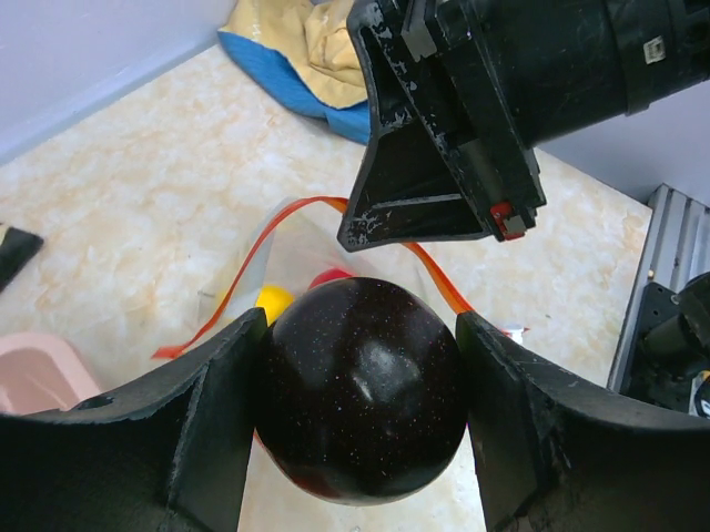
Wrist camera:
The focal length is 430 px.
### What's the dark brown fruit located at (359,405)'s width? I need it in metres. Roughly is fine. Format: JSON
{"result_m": 0.05}

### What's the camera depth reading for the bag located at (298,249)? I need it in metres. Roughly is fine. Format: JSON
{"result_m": 0.50}

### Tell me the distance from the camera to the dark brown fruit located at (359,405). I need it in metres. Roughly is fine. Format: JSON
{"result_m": 0.10}

